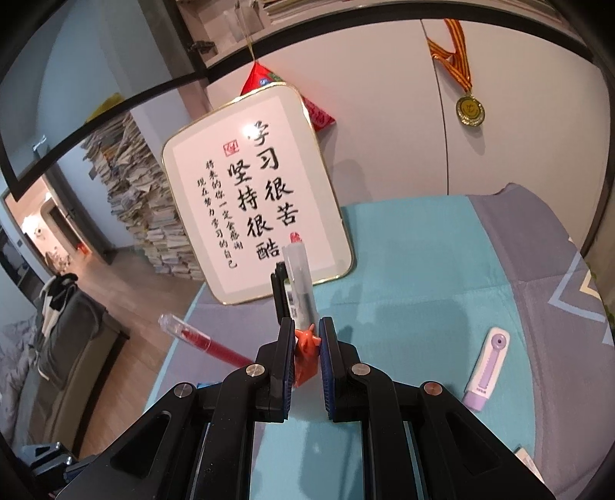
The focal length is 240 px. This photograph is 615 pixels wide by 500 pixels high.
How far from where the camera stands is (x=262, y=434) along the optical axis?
0.579 ft

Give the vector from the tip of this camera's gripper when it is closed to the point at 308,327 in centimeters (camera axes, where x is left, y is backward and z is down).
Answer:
(-0.1, -0.5, 0.1)

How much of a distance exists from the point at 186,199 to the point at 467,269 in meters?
0.347

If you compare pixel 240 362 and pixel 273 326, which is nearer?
pixel 240 362

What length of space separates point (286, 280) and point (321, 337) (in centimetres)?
4.6

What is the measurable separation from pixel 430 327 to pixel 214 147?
0.303 m

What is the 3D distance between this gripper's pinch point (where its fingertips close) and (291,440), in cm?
12.7

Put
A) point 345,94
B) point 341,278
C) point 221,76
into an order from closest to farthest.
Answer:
point 341,278 < point 345,94 < point 221,76

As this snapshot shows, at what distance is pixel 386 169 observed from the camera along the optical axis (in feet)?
1.596

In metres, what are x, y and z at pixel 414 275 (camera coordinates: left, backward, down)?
(-0.122, -0.245, 0.015)

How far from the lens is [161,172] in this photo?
73.4 centimetres

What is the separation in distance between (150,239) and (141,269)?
77.7 centimetres

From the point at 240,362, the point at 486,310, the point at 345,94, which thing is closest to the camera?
the point at 240,362

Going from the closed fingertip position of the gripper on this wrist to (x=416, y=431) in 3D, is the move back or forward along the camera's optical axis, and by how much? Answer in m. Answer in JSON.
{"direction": "back", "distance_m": 0.071}

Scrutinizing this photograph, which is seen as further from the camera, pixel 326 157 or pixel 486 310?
pixel 326 157

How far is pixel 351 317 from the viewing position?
0.784ft

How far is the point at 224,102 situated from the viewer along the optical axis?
0.458 meters

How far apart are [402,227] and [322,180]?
0.448 feet

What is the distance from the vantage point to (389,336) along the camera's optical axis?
0.691 ft

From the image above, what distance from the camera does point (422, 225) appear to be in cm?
29.5

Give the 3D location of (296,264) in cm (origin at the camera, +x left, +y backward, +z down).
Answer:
(0.5, -14.1, 0.1)

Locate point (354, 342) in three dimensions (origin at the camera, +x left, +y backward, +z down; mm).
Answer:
(-48, -219, 77)

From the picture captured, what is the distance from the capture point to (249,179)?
0.821 feet

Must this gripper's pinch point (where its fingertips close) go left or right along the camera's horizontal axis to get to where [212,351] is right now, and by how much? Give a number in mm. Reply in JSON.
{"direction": "left", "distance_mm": 57}

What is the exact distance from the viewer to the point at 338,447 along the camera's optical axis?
5.97 inches

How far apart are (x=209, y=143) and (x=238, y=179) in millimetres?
61
